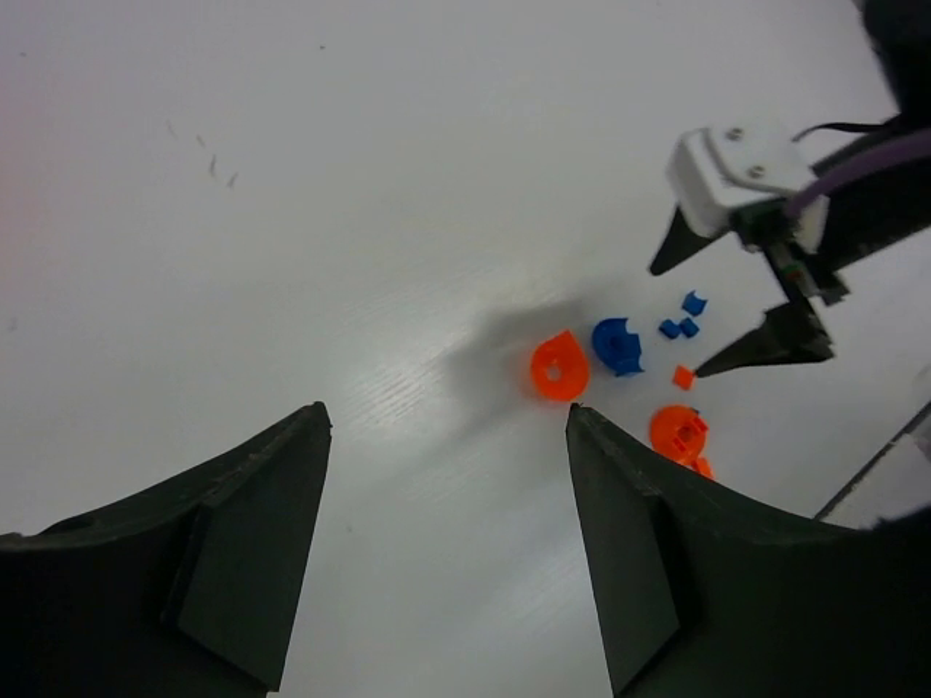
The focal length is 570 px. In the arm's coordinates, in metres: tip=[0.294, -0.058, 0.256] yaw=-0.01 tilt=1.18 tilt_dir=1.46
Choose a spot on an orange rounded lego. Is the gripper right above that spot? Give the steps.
Orange rounded lego: at (560, 371)
Going straight down, the gripper lands at: (372, 486)
Error right in the image: about 0.138 m
Error up in the image: about 0.087 m
Image right, in the arm's axes = (cos(yaw), sin(yaw)) = (cos(-0.01), sin(-0.01)) = (1.000, -0.010)
Image up, in the arm's axes = (-sin(yaw), cos(yaw)) = (0.010, 1.000)
Move = error right * image right + error up * image up = 0.138 * (1.000, -0.010) + 0.087 * (0.010, 1.000) = (0.139, 0.086) m
New position = tip + move = (0.294, -0.058) + (0.139, 0.086) = (0.433, 0.028) m
Distance to move = sqrt(0.139^2 + 0.086^2) = 0.163 m
Lined up (within 0.02 m)? 0.163 >= 0.02, so no
